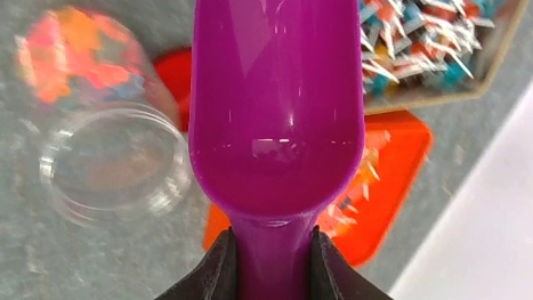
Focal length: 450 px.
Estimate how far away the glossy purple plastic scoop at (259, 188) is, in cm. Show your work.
Physical size ≈ 3.7 cm
Endpoints: (203, 188), (342, 188)
Size in the image = 342 − 203 = 139 px
Distance = focal length × physical size / size in the image = 450 × 3.7 / 139 = 12.0 cm
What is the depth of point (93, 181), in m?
0.202
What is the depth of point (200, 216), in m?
0.420
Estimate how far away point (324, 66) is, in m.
0.119
